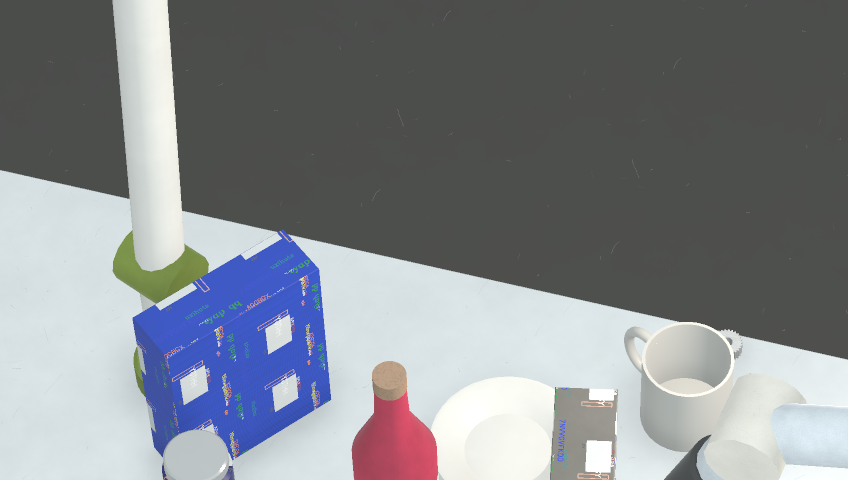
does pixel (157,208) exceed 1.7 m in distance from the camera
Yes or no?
yes
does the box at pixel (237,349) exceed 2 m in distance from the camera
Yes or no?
yes
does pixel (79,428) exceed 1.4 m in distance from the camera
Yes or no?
yes
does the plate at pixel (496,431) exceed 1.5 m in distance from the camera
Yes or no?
yes
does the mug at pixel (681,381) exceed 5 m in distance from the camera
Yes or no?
no
